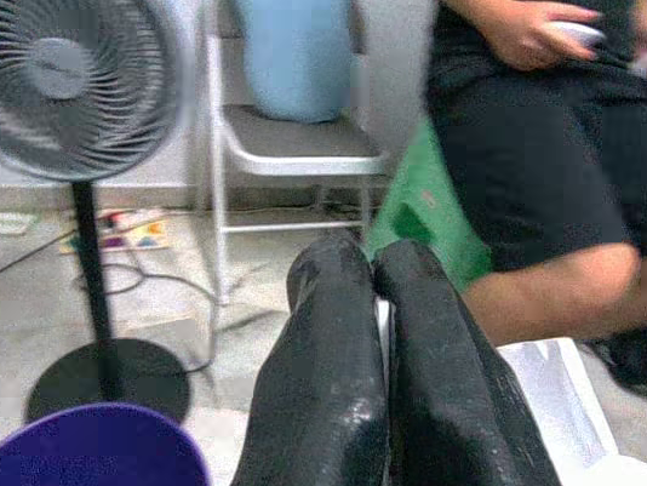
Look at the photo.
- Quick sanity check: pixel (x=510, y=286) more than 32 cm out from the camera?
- Yes
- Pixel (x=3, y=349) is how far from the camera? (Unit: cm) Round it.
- Roughly 101 cm
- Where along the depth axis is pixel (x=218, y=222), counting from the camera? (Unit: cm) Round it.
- Roughly 118 cm
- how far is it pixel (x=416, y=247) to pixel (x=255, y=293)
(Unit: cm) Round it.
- Roughly 119 cm
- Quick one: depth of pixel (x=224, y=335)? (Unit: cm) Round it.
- Roughly 113 cm
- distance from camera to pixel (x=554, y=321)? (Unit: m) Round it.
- Roughly 0.67 m
